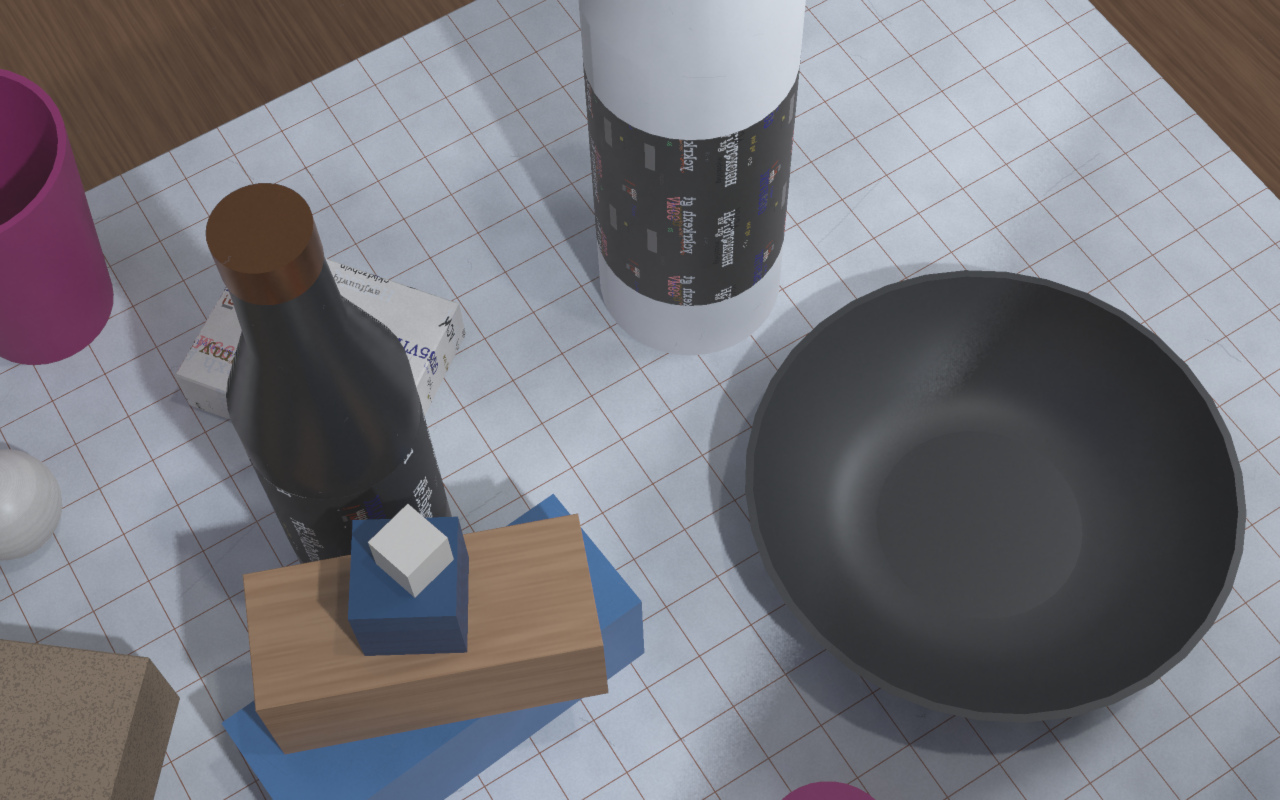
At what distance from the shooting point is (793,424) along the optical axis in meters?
0.701

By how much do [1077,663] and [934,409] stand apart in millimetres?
119

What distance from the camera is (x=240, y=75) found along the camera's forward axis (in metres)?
1.785

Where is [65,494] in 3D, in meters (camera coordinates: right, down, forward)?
(-0.229, 0.038, 0.723)

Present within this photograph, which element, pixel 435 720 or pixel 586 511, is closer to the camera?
pixel 435 720

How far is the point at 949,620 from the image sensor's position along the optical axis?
686 millimetres

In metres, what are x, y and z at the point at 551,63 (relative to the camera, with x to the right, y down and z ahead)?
(-0.040, -0.152, 0.817)

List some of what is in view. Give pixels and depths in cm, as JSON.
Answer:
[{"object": "block", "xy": [384, 695], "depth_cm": 58.3}, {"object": "bottle", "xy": [316, 381], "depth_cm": 54.8}]

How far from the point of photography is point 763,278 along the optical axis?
71.7 cm

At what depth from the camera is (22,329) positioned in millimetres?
717

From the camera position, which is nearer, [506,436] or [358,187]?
[506,436]

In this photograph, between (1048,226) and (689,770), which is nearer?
(689,770)

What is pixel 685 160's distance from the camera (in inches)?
24.56

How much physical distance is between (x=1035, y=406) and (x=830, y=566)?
0.111m

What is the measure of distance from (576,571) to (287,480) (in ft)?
0.321

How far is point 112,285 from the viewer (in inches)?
30.22

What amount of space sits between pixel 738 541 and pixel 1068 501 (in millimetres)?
130

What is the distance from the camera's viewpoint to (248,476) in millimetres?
725
